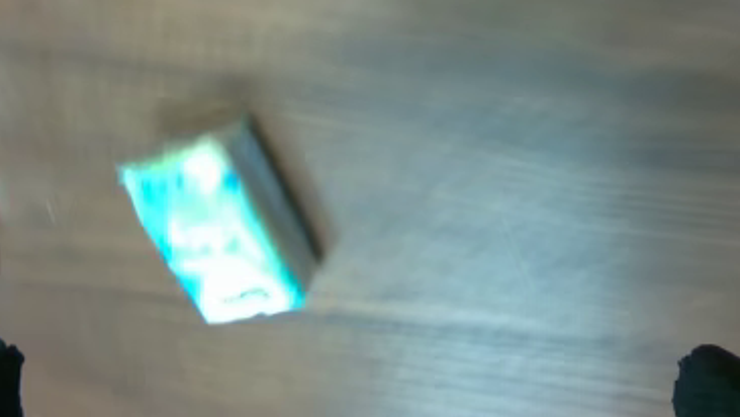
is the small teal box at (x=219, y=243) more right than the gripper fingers nope
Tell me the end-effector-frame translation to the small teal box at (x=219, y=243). 5.5 cm to the left, 6.8 cm down, 13.4 cm forward
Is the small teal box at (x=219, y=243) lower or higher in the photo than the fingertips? higher
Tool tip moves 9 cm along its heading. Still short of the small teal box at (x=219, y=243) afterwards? yep
